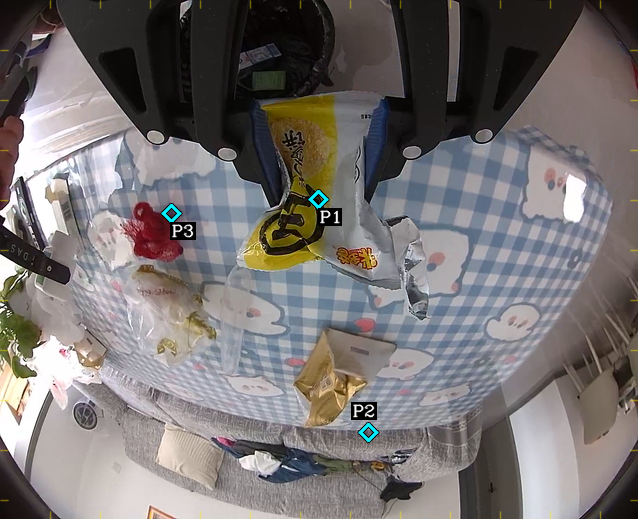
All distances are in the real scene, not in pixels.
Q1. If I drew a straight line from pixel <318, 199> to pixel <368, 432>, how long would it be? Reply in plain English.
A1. My estimate is 107.8 centimetres.

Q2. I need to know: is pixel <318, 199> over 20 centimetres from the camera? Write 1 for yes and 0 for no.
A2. 0

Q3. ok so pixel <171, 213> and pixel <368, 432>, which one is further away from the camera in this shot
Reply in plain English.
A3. My answer is pixel <368, 432>.

